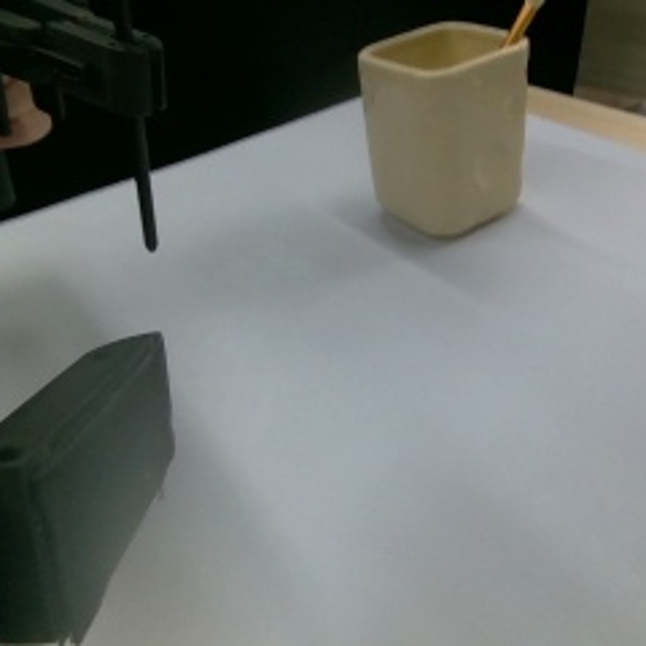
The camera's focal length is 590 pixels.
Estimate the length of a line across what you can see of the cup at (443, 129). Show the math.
Physical size ≈ 9.7 cm
Opposite edges: (367, 129), (523, 129)
Size in pixels = 523 - 367 = 156 px
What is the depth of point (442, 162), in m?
0.343
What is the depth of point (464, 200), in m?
0.364
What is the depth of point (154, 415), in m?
0.085
